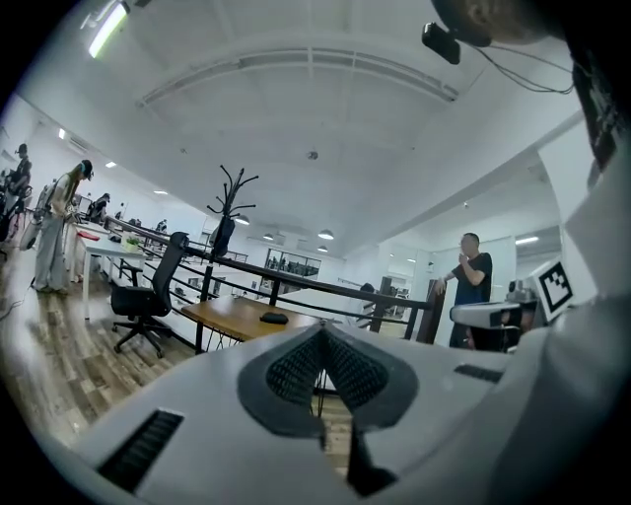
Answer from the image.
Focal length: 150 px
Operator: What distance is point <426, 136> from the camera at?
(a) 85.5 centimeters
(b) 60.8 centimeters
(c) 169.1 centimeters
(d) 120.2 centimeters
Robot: c
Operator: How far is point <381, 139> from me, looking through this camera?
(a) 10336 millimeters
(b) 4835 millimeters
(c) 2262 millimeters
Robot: c
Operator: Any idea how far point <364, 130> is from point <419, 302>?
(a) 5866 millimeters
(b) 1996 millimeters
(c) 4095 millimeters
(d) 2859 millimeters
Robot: d
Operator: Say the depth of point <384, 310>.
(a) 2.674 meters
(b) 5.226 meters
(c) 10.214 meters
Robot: a
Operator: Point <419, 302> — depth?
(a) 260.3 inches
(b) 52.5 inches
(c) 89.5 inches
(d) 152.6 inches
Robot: b
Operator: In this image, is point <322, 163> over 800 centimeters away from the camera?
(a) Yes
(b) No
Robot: b
